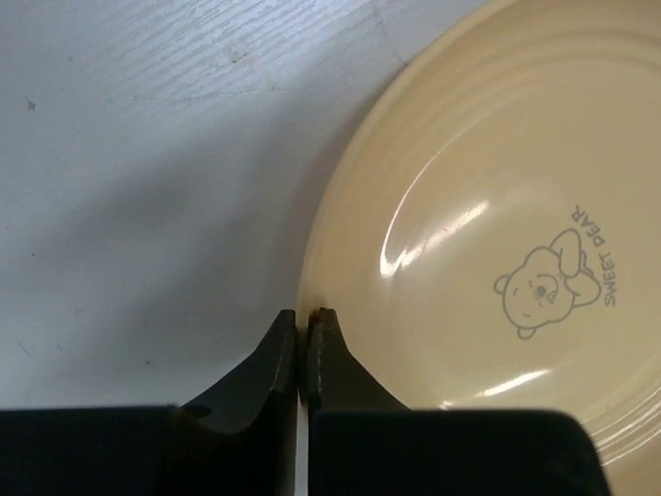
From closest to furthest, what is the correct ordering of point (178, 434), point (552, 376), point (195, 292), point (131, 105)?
1. point (178, 434)
2. point (131, 105)
3. point (195, 292)
4. point (552, 376)

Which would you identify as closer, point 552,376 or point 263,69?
point 263,69

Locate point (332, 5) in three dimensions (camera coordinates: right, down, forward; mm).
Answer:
(1, -69, 135)

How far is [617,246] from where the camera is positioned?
16.4 centimetres

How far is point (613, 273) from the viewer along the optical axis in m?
0.17

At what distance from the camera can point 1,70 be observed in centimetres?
12.8

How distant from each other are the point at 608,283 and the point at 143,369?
0.549 feet

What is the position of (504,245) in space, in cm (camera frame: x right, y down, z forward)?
(5.9, -0.1, 15.9)

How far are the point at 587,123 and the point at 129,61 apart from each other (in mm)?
140

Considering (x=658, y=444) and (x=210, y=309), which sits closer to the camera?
(x=210, y=309)

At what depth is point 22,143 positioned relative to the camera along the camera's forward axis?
5.27 inches

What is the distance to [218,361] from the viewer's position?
16.5 cm

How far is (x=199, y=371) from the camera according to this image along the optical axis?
165 millimetres

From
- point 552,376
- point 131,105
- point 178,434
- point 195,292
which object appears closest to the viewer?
point 178,434

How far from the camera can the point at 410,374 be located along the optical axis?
0.553 feet

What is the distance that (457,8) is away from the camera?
140mm

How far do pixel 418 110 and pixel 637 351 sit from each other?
127 mm

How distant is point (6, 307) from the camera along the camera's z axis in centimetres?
14.8

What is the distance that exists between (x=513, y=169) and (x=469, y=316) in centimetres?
5.2

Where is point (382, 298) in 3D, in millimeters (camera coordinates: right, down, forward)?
(18, 17, 160)

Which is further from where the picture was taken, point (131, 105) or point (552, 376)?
point (552, 376)

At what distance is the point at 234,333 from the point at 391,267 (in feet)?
0.19
